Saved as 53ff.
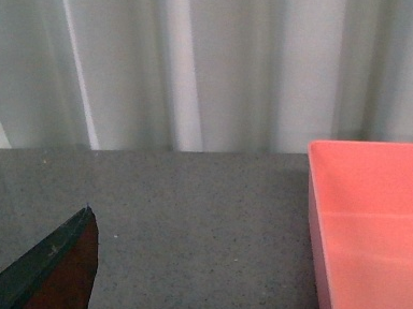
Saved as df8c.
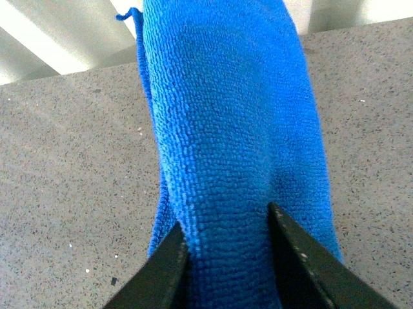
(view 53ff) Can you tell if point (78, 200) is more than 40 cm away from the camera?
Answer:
yes
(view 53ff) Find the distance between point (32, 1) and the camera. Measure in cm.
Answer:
60.6 cm
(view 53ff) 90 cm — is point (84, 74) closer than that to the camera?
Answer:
yes
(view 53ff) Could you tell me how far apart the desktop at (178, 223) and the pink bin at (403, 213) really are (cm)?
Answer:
28.2 cm
